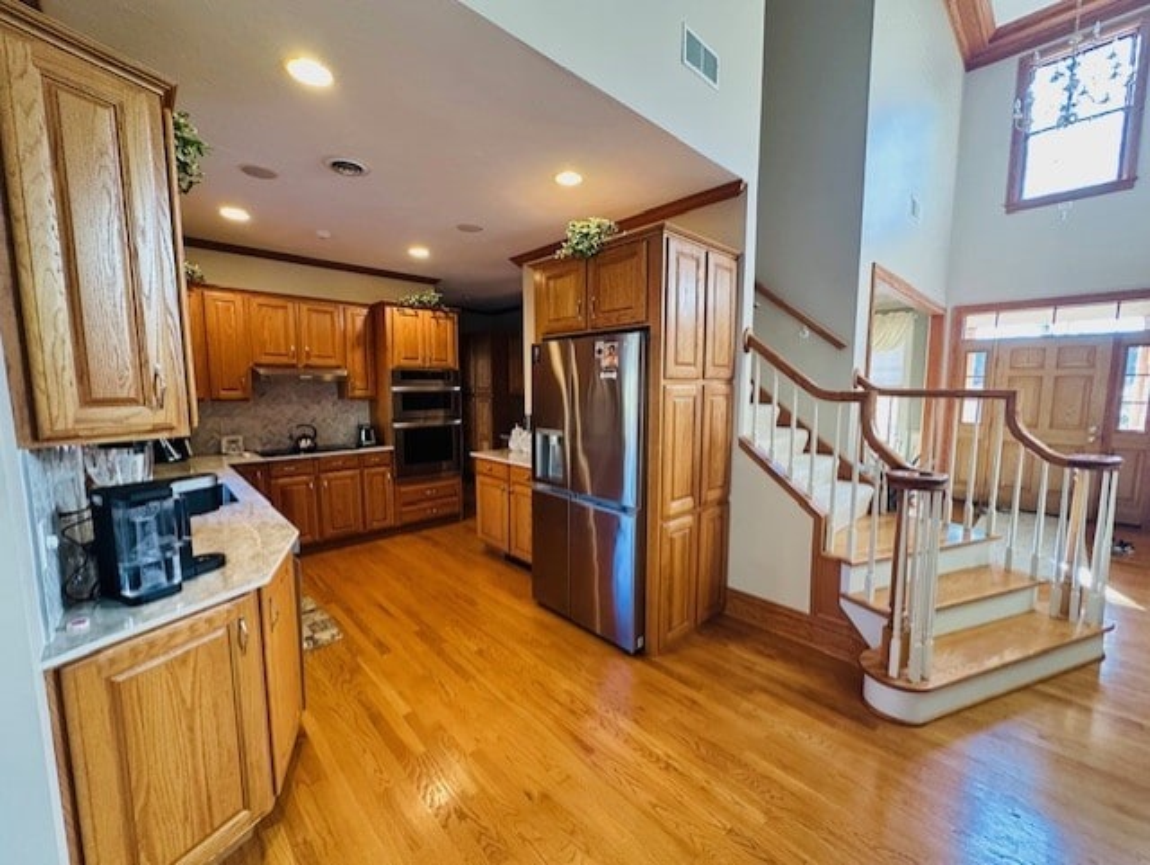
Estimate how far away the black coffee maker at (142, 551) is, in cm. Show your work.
Opposite edges: (137, 483), (137, 605)
Physical span ≈ 36.9 cm
Apparent span = 605 - 483 = 122 px
Focal length ≈ 470 px
Distance = focal length * physical span / apparent span = 470 * 36.9 / 122 = 142.2 cm
